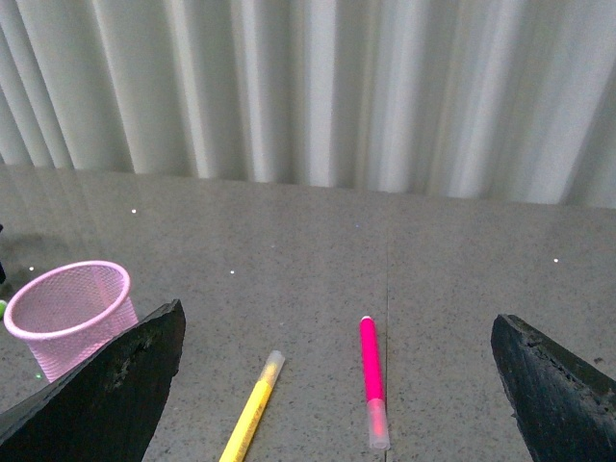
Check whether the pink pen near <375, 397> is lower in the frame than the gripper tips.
Yes.
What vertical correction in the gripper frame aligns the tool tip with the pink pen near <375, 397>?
21.2 centimeters down.
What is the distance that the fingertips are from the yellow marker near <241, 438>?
Approx. 23.9 centimeters.
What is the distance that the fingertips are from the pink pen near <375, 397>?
Approx. 25.7 centimeters.
